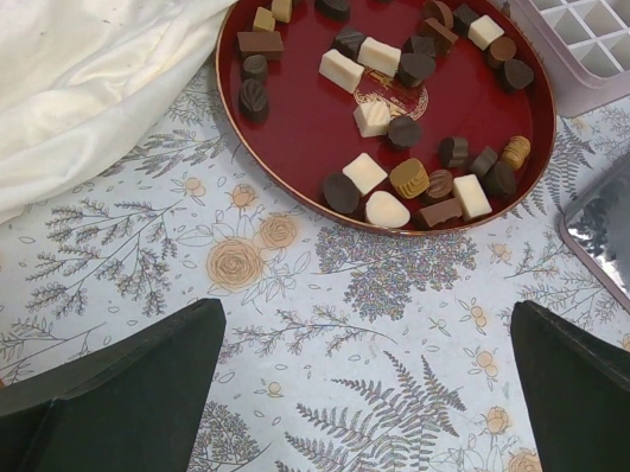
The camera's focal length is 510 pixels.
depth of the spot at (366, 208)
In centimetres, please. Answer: 38.8
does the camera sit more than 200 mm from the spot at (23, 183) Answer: yes
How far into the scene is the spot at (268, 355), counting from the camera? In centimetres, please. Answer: 35.3
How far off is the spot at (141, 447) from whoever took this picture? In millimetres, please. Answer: 101
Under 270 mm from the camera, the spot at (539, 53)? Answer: no
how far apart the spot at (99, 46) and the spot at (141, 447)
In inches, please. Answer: 15.0
